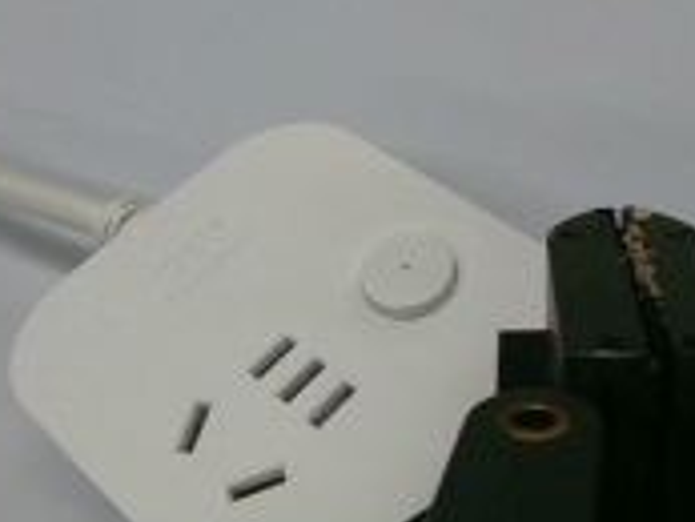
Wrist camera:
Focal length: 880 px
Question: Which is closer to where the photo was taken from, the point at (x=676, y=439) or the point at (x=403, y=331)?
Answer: point at (x=676, y=439)

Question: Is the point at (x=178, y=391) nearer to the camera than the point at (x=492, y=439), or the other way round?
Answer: point at (x=492, y=439)

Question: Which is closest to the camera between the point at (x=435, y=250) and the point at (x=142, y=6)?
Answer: point at (x=435, y=250)

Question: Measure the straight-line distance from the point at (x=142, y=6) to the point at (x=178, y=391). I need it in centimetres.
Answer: 15.2

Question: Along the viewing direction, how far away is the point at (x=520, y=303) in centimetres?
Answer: 12.5

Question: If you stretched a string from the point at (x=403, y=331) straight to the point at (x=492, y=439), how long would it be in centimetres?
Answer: 5.7

